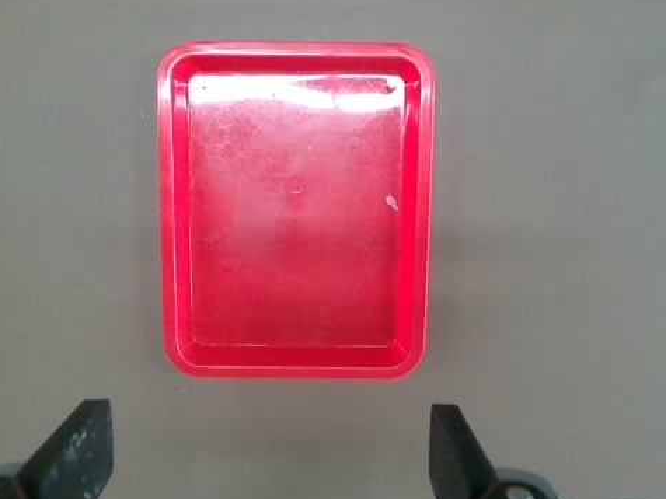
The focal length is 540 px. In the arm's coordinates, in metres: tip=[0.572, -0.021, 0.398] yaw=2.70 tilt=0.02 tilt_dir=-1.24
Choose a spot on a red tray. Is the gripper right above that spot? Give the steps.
Red tray: at (297, 145)
Spot straight below the gripper: (302, 235)
Error right in the picture ≈ -0.003 m
Error up in the picture ≈ 0.093 m
Picture right, in the arm's axes = (cos(yaw), sin(yaw)) = (cos(2.70), sin(2.70)) = (-0.904, 0.427)
Picture up, in the arm's axes = (-sin(yaw), cos(yaw)) = (-0.427, -0.904)
Move = error right * picture right + error up * picture up = -0.003 * (-0.904, 0.427) + 0.093 * (-0.427, -0.904) = (-0.037, -0.085) m
Target = tip + move = (0.572, -0.021) + (-0.037, -0.085) = (0.535, -0.106) m
Distance to move = sqrt((-0.037)^2 + (-0.085)^2) = 0.093 m
Lined up (within 0.02 m)? 0.093 >= 0.02, so no
